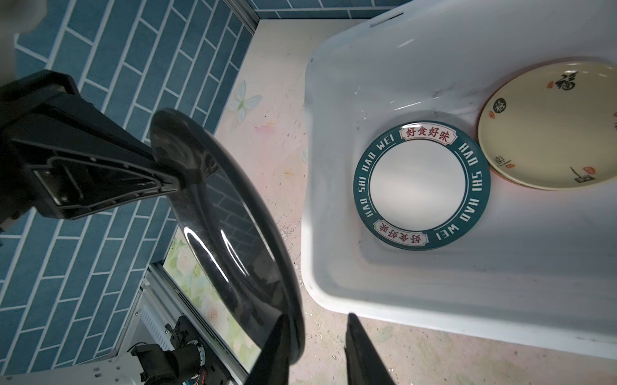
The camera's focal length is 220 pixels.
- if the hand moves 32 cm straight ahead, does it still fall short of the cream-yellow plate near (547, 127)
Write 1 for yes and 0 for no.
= 0
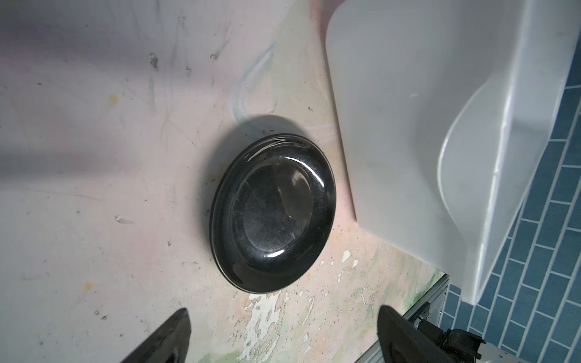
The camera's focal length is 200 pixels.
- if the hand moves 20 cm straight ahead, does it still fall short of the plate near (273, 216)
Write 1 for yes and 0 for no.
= 0
